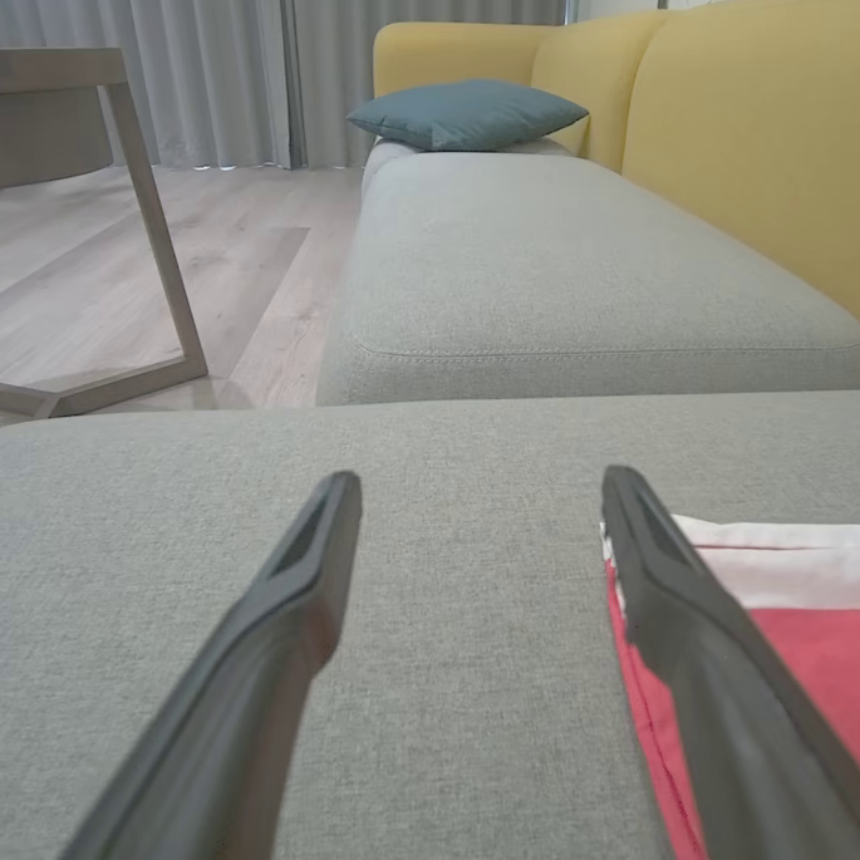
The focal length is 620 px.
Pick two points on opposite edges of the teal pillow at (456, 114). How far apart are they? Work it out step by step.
True size: about 64.8 cm
Endpoints: (348, 114), (585, 114)
Size in pixels = 585 - 348 = 237 px
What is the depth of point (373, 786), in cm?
17.4
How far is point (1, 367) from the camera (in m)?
1.219
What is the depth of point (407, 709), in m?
0.195
